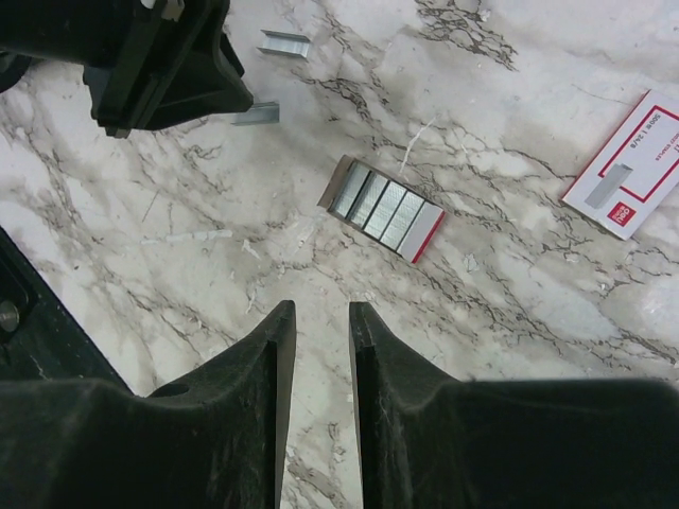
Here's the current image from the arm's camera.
how far forward must the claw go to be level with the small box @ (632, 172)
In millimeters, please. Just the number.
87
Sideways adjustment for the small box @ (632, 172) (millimeters)? Just the number. Count left as positive.
-160
